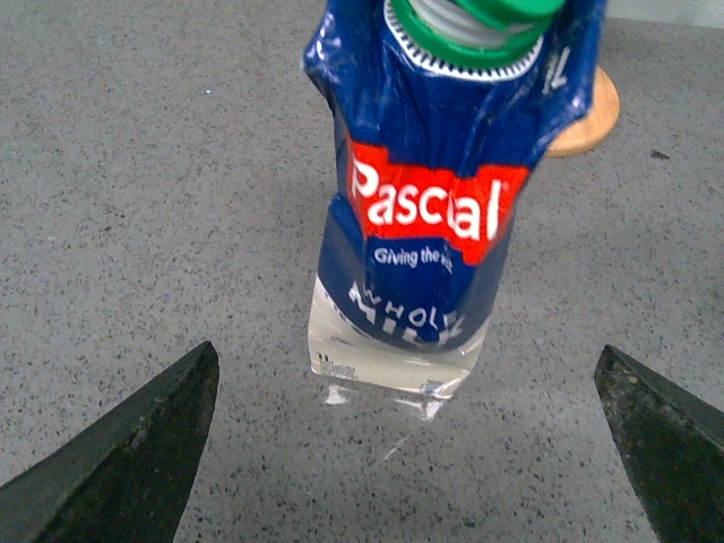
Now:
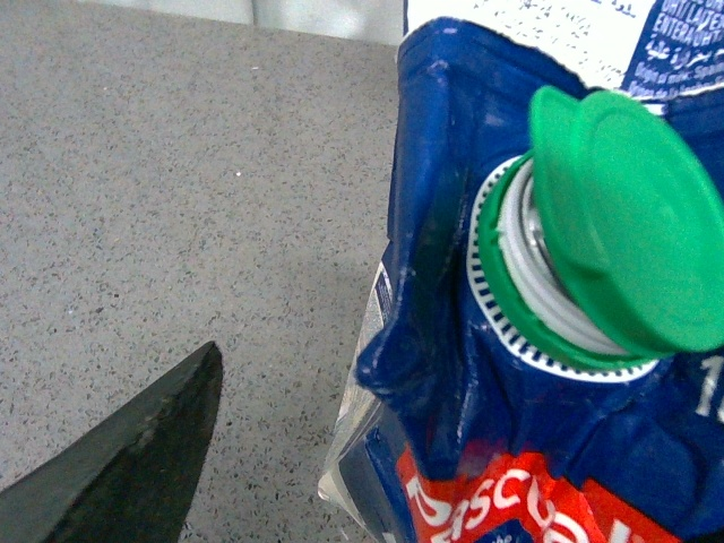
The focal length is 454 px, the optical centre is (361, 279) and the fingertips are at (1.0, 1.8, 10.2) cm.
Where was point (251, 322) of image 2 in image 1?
[246, 234]
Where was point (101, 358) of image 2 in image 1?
[112, 267]
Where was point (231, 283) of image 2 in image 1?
[227, 202]
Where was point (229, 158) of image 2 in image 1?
[219, 97]
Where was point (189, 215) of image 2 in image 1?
[185, 146]
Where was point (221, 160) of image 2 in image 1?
[212, 98]
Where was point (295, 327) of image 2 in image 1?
[287, 236]
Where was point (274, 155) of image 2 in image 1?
[262, 92]
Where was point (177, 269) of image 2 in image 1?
[176, 192]
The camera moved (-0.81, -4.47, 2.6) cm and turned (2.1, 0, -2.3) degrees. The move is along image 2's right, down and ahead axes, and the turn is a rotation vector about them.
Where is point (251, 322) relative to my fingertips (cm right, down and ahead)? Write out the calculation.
Same point in image 1: (246, 234)
Lens distortion: small
Corrected for the turn = (246, 234) rotated by (-2.1, 0, 2.3) degrees = (248, 246)
Parallax in y = 246 - 322 = -76 px
Pixels from centre = 246 - 279 = -33 px
Depth = (focal length * move down - pixels from centre * move ahead) / parallax = (454 * (-4.47) - (-33) * 2.6) / (-76) = (-2029.38 - (-85.8)) / (-76) = -1943.58 / (-76) = 25.6 cm
Right of the camera = (x - centre x) * depth / focal length = (251 - 361) * 25.6 / 454 = -6.2 cm
Down from the camera = (y - centre y) * depth / focal length = (322 - 279) * 25.6 / 454 = 2.4 cm
Offset = (right, down, depth) - fingertips = (-6.2, 2.4, 25.6) - (1.0, 1.8, 10.2) = (-7.2, 0.6, 15.4) cm
Would closing now pinch that exact spot? no
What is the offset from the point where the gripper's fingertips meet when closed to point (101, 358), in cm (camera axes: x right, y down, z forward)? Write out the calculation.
Same point in image 1: (112, 267)
Lens distortion: small
Corrected for the turn = (112, 267) rotated by (-2.1, 0, 2.3) degrees = (113, 274)
Parallax in y = 274 - 358 = -84 px
Pixels from centre = 274 - 279 = -5 px
Depth = (focal length * move down - pixels from centre * move ahead) / parallax = (454 * (-4.47) - (-5) * 2.6) / (-84) = (-2029.38 - (-13)) / (-84) = -2016.38 / (-84) = 24.0 cm
Right of the camera ≈ -13.9 cm
Down from the camera ≈ 4.2 cm
Offset = (right, down, depth) - fingertips = (-13.9, 4.2, 24.0) - (1.0, 1.8, 10.2) = (-14.9, 2.4, 13.8) cm
Would closing now pinch that exact spot? no
